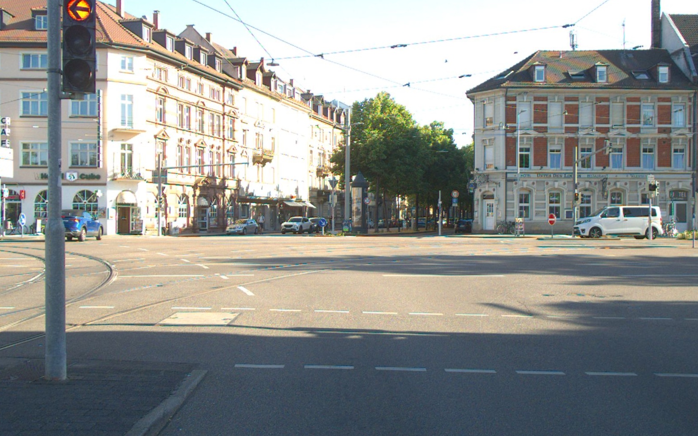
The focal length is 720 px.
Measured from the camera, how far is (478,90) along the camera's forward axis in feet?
194

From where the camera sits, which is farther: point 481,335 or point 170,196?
point 170,196

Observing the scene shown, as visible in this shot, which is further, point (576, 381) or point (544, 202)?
point (544, 202)

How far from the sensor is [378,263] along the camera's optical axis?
66.3 ft

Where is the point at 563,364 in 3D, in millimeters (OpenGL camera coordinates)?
(2203, -1436, -7419)

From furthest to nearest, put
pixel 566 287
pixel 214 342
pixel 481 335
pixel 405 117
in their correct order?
pixel 405 117 > pixel 566 287 > pixel 481 335 > pixel 214 342

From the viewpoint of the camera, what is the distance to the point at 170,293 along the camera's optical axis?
12543mm

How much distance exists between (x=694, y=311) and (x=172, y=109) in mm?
56776

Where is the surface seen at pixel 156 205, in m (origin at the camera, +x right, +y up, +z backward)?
(-16.28, 1.01, -61.24)

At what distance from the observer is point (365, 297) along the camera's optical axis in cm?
1242

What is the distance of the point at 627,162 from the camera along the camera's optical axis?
57.9 meters

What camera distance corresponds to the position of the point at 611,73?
2339 inches

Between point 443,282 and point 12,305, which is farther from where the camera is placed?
point 443,282

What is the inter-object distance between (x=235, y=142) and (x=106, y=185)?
20431mm

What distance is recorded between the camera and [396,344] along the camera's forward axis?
8258 mm

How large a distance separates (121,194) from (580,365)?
178 ft

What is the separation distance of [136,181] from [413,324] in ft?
171

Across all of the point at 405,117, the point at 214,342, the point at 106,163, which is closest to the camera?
the point at 214,342

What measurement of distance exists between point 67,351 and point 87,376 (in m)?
0.39

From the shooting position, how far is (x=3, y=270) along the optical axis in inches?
686

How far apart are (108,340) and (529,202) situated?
53042mm

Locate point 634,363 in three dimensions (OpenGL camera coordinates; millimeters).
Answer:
(2974, -1446, -7514)

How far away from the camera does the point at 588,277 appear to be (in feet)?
55.1
